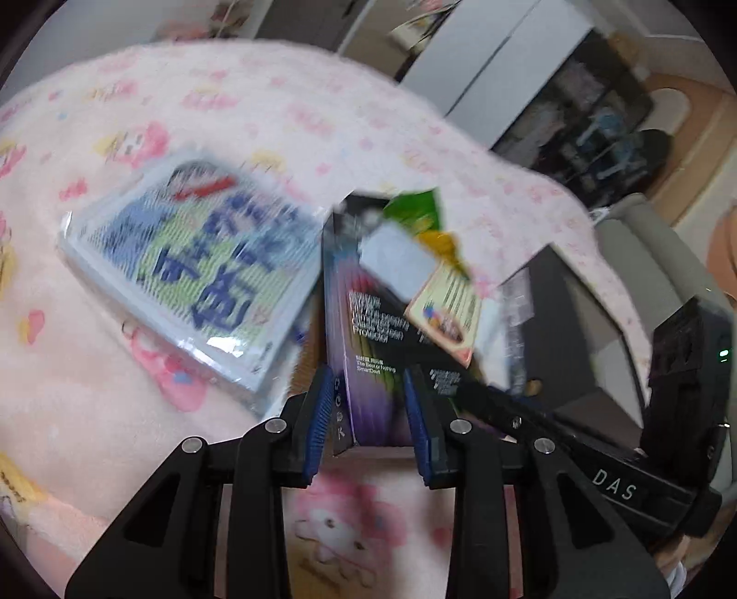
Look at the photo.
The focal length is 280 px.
1. Say the depth of the point at (326, 94). No need to be exact.
I'd estimate 52 cm.
2. How far away does the point at (294, 120) sit from the point where this was shot? No need to be exact.
Around 35 cm.
3. The point at (451, 71) — depth? No need to be exact.
Looks like 135 cm.
4. Is the point at (346, 58) set back farther from the camera than the point at (263, 345)?
yes
5. Could you check which is nearer to the camera, the point at (342, 88) or the point at (262, 214)?
It looks like the point at (262, 214) is nearer.
6. What is the true 3D distance from the point at (262, 214) to the point at (263, 345)? No need to be exact.
Best guess: 11 cm.
